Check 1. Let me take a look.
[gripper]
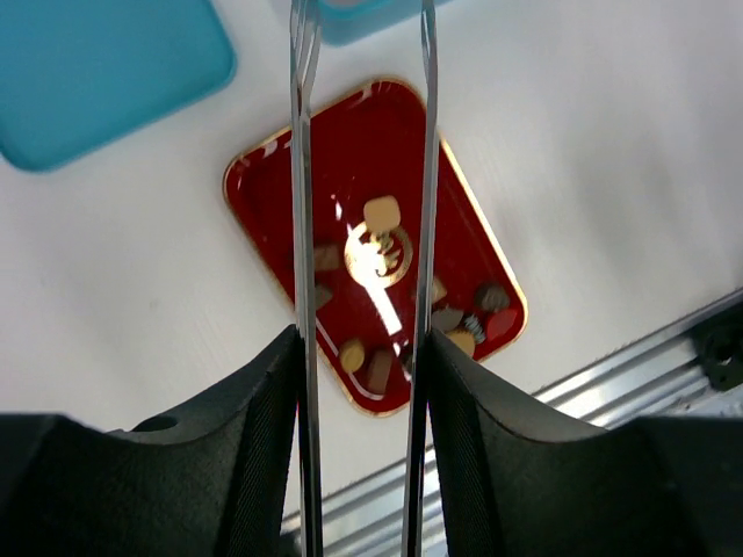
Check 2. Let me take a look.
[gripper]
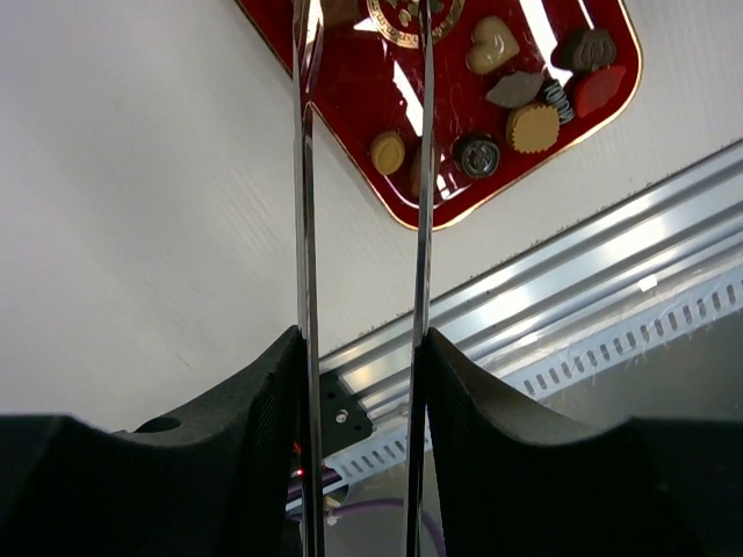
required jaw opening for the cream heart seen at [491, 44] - 2.7 cm.
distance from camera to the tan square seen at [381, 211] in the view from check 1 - 36.0 cm.
